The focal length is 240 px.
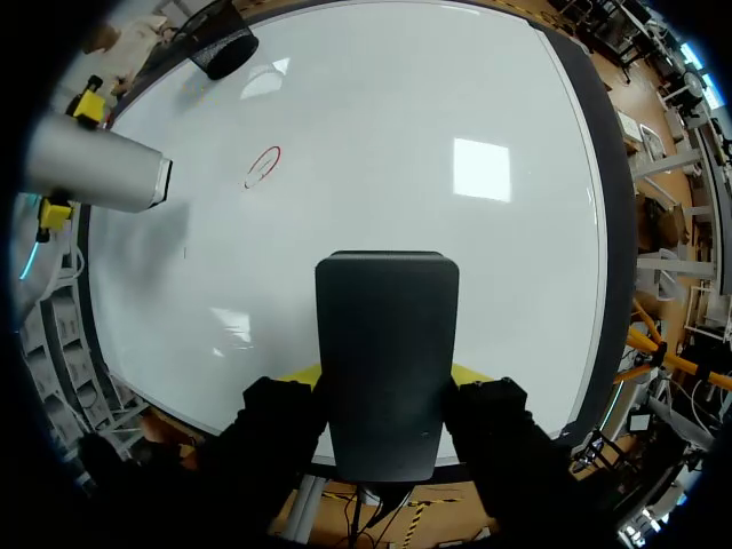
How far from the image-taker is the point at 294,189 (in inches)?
7.27

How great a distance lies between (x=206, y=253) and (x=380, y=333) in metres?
0.211

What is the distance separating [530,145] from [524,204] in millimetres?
62

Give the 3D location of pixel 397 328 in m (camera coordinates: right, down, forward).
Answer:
(0.006, 0.018, 0.081)

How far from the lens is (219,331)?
7.90 inches

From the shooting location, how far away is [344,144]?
0.180 metres

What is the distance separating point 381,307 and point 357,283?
0.037 ft

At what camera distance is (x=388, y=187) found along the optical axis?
0.181 meters

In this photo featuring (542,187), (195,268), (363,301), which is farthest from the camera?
(195,268)

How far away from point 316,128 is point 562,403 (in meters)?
0.386

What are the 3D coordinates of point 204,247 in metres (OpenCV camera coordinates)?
(-0.176, -0.028, 0.194)

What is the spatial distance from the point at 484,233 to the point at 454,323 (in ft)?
0.409

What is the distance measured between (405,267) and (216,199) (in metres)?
0.214

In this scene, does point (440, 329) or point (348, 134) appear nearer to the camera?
point (440, 329)

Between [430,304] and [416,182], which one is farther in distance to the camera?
[416,182]

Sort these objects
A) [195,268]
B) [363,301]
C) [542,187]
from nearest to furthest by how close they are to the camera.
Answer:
[363,301], [542,187], [195,268]

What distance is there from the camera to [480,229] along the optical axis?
0.180 metres

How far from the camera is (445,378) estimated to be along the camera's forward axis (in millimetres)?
83

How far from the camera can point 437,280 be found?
0.260ft

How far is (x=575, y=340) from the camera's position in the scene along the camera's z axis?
0.601 ft

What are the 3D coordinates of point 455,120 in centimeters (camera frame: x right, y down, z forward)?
(6.6, -13.6, 17.3)

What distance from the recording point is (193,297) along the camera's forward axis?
0.654 feet

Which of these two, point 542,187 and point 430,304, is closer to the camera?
point 430,304
